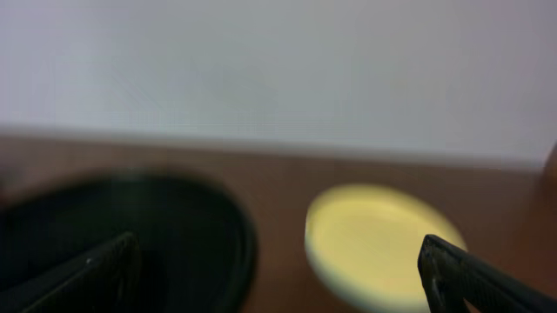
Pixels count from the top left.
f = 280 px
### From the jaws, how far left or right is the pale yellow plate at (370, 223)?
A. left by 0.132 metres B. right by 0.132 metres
B.

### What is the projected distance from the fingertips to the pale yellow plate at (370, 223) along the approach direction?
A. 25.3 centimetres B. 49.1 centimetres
A.

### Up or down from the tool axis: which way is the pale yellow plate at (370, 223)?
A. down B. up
A.

